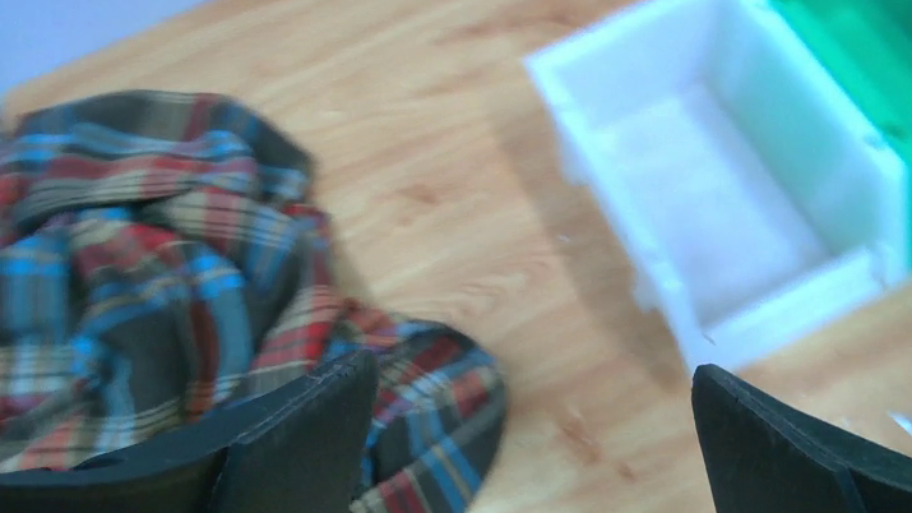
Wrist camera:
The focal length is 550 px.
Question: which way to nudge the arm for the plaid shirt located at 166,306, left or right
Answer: left

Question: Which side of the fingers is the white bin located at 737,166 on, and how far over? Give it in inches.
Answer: 4.7 inches right

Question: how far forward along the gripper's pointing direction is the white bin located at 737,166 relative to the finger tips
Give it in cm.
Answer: 19.2 centimetres

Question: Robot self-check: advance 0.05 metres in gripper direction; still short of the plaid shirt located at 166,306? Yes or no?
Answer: yes

